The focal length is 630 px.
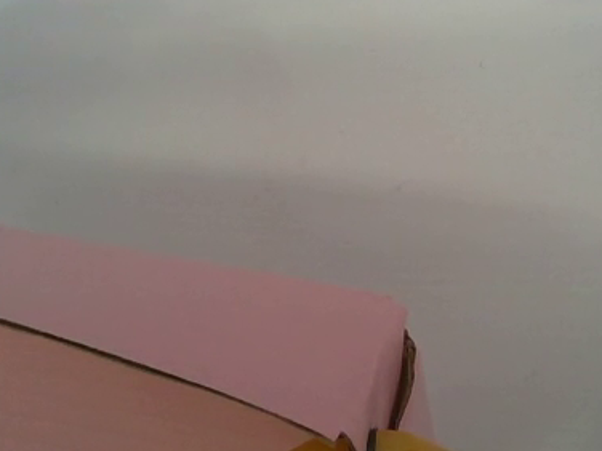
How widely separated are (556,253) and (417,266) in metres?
0.047

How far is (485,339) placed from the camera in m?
0.195

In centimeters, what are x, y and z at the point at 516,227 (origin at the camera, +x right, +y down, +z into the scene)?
(7.4, 0.1, 20.8)

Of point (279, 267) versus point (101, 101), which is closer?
point (279, 267)

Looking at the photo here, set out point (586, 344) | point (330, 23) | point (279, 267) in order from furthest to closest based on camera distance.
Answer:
1. point (330, 23)
2. point (279, 267)
3. point (586, 344)

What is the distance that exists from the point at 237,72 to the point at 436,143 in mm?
90

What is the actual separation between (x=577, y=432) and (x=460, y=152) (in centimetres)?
10.3

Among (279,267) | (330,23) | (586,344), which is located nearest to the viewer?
(586,344)

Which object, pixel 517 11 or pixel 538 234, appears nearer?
pixel 538 234

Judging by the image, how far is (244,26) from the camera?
10.78 inches

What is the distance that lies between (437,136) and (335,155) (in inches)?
1.53

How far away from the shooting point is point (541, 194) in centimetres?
21.1

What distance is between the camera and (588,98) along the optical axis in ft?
0.727

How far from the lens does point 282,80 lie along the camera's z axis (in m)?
0.257

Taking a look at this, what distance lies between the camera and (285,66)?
0.260 meters

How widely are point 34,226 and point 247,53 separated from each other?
0.109 m

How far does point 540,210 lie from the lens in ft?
0.683

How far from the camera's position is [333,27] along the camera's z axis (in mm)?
263

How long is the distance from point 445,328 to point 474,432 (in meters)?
0.033

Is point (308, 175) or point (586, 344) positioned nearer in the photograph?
point (586, 344)

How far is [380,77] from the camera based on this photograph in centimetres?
24.7

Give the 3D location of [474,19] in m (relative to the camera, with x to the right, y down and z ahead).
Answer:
(0.071, -0.083, 0.248)

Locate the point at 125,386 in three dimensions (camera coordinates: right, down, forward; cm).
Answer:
(-2.9, 2.7, 10.8)
